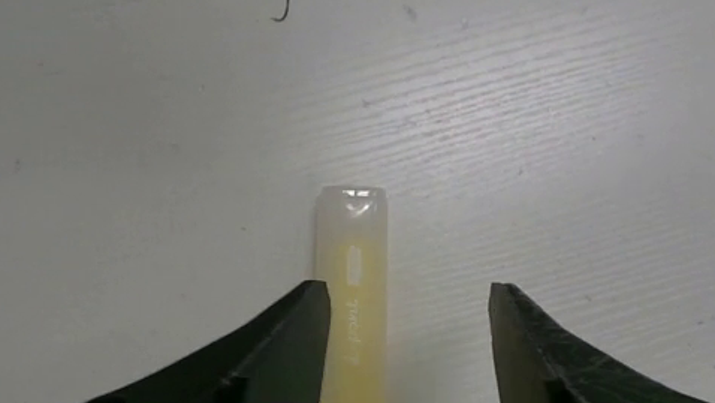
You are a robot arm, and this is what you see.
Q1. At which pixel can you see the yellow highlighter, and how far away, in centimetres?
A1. <353, 373>, 19 centimeters

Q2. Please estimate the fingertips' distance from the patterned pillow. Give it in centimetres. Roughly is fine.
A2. No patterned pillow visible

